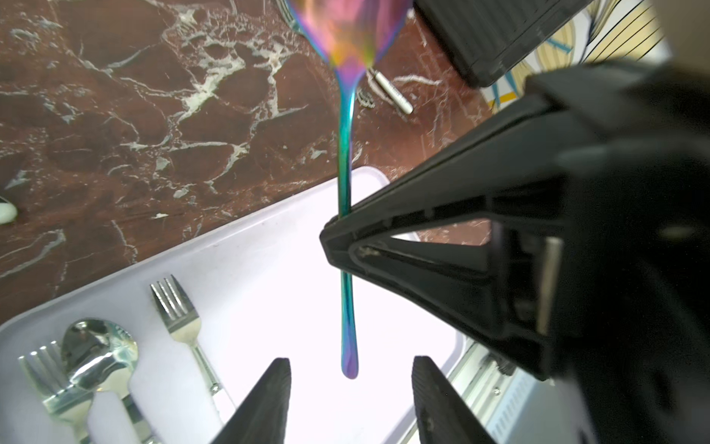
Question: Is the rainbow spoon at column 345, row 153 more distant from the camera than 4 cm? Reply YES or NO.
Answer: YES

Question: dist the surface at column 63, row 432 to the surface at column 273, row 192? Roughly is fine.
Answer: approx 23 cm

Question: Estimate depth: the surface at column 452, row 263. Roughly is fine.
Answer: It's roughly 10 cm from the lens.

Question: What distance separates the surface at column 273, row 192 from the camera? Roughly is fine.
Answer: Looks like 29 cm.

